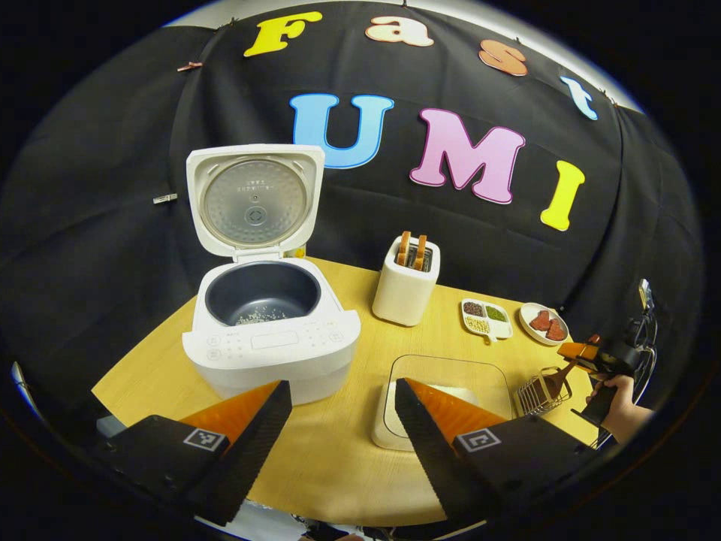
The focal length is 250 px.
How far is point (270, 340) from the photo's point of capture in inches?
9.65

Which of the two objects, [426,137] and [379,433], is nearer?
[379,433]

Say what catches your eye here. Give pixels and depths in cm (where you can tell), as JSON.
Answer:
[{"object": "wire chopstick holder", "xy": [538, 391]}, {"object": "clear rice container", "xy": [463, 394]}, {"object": "table", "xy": [339, 451], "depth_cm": 27.0}, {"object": "rice cooker", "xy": [270, 330], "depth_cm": 25.4}]

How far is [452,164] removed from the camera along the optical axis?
0.639 m

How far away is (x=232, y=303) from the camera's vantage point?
0.434 m

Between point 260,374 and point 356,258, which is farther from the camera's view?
point 356,258

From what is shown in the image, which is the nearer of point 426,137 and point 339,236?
point 426,137

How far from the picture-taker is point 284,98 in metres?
0.585

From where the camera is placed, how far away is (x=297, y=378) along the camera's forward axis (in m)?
0.255

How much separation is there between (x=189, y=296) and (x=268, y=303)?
26.90 inches

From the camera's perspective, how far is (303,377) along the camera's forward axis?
0.847 feet

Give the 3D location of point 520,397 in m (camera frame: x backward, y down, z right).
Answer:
(-0.356, 0.297, 0.348)

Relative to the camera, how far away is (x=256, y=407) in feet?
0.324

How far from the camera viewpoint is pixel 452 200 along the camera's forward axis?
69.1 centimetres

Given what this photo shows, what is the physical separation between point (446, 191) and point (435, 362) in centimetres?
56.5

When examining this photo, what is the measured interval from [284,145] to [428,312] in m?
0.568

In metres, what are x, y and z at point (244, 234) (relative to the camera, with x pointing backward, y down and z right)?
(-0.431, -0.082, -0.228)

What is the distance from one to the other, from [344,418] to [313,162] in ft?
1.649
